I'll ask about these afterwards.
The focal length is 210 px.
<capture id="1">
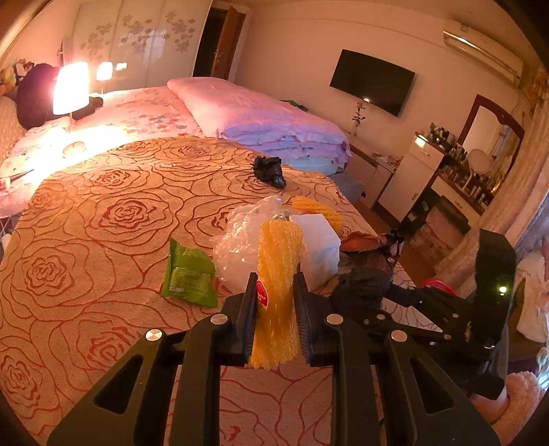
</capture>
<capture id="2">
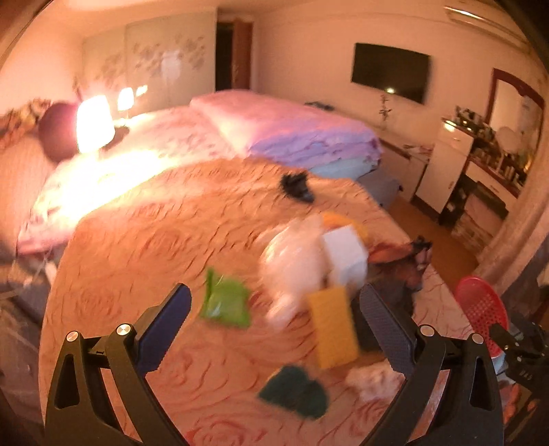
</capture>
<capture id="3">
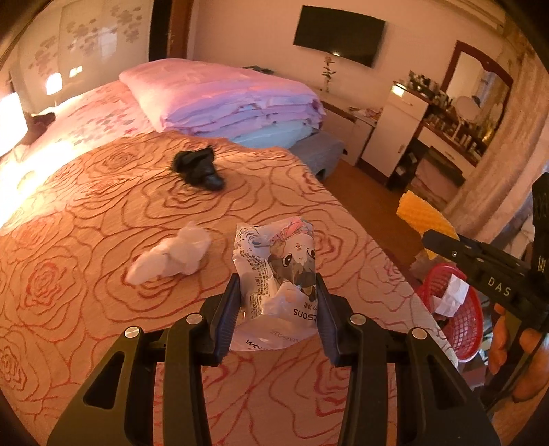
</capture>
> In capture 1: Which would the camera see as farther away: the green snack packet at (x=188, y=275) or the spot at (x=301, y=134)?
The spot at (x=301, y=134)
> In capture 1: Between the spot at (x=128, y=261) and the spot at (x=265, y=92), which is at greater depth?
The spot at (x=265, y=92)
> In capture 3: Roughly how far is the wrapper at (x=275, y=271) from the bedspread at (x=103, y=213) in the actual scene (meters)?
0.223 m
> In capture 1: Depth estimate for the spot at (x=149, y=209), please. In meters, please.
0.238 m
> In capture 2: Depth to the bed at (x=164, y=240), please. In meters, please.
0.277 m
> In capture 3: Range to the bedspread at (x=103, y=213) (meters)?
0.192 m
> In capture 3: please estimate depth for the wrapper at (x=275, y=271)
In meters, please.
0.114 m
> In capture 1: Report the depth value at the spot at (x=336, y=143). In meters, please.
1.073 m
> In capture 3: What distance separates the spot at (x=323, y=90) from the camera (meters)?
1.704 m
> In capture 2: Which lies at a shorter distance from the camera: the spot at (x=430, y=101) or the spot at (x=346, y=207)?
The spot at (x=346, y=207)
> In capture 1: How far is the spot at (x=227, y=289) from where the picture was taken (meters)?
0.197 m
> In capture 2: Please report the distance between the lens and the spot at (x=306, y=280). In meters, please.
0.196 m
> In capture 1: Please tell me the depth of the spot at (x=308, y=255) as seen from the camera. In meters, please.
0.203 m
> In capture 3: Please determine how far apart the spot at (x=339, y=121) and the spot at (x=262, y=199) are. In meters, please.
1.541 m
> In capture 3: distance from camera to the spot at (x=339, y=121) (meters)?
1.460 m
